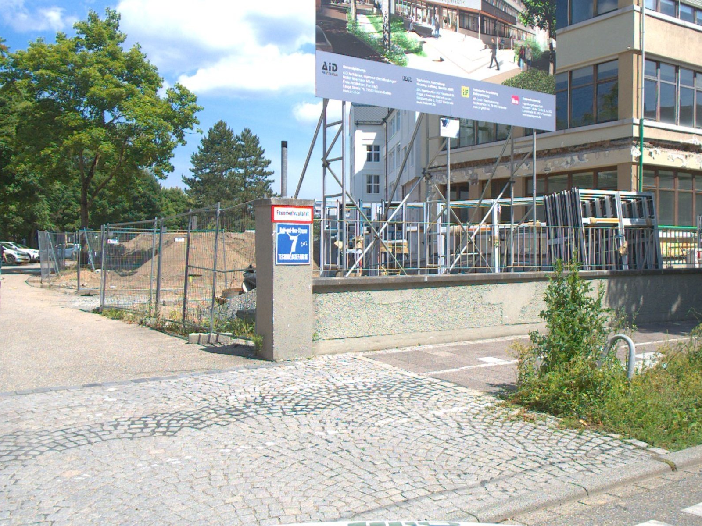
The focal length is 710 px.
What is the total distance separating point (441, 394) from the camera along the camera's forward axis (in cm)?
734

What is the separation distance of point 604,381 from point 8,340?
9.12 metres

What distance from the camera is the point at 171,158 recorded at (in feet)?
106

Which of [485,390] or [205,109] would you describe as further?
[205,109]

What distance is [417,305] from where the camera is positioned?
33.6 feet

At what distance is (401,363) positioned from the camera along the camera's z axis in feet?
29.7

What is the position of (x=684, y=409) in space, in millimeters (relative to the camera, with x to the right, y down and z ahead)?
(2994, 1257, 6313)

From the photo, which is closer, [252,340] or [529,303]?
[252,340]

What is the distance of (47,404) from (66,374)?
157cm

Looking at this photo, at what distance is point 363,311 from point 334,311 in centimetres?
47

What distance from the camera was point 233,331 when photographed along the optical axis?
11.3 meters

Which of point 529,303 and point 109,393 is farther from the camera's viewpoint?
point 529,303

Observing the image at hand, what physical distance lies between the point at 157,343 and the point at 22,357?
6.24 ft

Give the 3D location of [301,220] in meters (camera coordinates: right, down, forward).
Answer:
(-0.63, -0.51, 9.04)

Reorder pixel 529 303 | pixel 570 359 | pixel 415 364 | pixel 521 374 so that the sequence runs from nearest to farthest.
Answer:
pixel 570 359, pixel 521 374, pixel 415 364, pixel 529 303

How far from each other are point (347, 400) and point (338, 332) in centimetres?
249

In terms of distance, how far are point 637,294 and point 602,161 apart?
16925 millimetres

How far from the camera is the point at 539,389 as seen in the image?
700 cm

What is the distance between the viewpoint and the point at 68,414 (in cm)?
641

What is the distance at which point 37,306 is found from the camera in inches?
754

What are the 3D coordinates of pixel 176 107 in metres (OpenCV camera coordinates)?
(-8.41, -7.14, 34.30)

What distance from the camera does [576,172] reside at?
30.8 metres

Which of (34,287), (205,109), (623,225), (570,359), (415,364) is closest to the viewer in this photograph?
(570,359)
